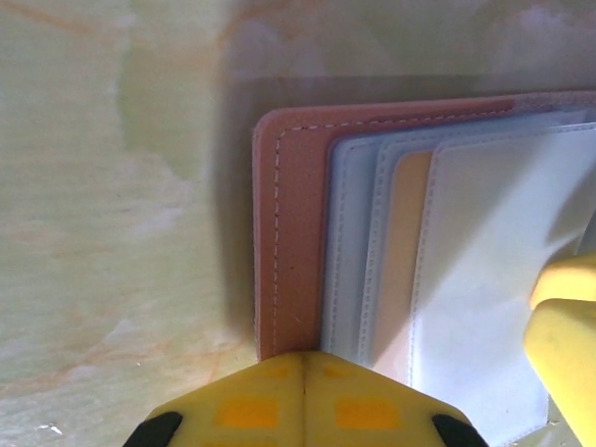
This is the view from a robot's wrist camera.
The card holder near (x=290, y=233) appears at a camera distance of 7.4 cm.
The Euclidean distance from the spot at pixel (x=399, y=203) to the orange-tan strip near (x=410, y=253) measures 1.3 cm.
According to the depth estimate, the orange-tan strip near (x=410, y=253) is 8.5 cm from the camera.
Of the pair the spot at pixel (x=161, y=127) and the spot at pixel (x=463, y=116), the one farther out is the spot at pixel (x=463, y=116).
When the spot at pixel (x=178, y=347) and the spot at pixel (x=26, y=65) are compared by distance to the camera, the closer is the spot at pixel (x=26, y=65).
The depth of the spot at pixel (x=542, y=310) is 9.1 cm.
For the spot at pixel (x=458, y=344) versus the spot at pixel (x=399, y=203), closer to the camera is the spot at pixel (x=399, y=203).
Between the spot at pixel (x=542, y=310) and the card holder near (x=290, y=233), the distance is 6.3 cm.
